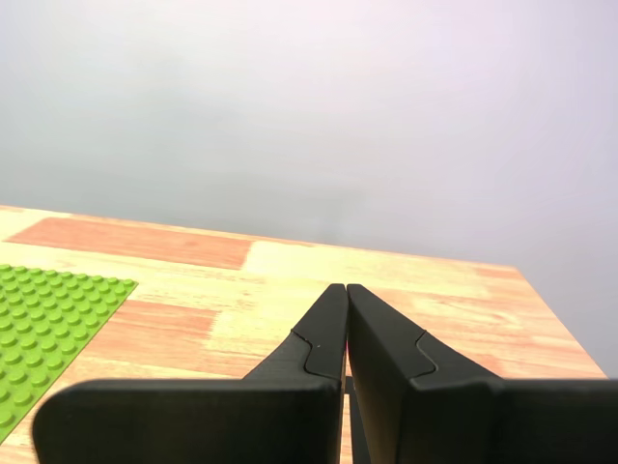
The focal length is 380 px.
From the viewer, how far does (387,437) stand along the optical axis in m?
0.069

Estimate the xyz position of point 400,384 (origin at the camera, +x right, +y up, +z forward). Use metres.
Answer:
(0.014, -0.025, 0.062)

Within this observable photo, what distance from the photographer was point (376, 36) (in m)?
0.870

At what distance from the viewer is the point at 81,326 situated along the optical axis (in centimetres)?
33.7

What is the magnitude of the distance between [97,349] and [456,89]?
2.959 feet

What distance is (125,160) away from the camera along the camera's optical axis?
103.8 cm

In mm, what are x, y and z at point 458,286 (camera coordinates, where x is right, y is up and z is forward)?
(175, -67, 467)

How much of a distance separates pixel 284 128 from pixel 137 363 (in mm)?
769

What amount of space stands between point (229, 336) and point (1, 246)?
30.8 centimetres

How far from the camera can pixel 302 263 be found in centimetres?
47.8

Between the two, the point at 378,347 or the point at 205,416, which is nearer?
the point at 205,416

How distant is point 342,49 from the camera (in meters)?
0.886

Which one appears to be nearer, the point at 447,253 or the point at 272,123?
the point at 272,123

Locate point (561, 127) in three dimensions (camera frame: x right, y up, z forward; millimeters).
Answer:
(605, 258, 929)

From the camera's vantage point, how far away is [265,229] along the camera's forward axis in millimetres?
1110

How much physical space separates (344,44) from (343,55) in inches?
0.90

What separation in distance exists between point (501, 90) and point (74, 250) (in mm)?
932

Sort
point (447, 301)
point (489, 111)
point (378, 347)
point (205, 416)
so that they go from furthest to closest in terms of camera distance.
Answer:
point (489, 111), point (447, 301), point (378, 347), point (205, 416)

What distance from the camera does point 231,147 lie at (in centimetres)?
100.6

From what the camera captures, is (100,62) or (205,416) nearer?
(205,416)

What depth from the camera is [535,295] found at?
18.48 inches

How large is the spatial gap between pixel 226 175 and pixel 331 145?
0.299 meters

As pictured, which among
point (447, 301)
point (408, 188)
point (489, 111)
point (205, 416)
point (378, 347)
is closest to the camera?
point (205, 416)
